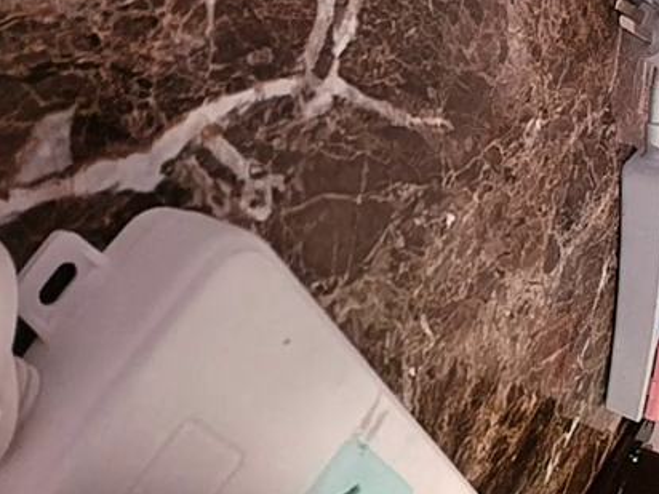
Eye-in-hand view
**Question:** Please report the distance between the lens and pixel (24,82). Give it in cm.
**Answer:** Roughly 7.2 cm.

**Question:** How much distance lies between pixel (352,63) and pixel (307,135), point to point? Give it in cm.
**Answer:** Roughly 2.1 cm.

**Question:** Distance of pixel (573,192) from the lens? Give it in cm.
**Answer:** Roughly 21.4 cm.

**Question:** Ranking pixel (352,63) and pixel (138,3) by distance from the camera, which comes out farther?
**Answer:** Pixel (352,63).

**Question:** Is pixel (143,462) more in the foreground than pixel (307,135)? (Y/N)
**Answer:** Y.

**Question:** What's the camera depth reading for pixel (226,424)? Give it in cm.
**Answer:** Roughly 7.2 cm.

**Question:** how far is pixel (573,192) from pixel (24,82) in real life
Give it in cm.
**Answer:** Roughly 20.5 cm.

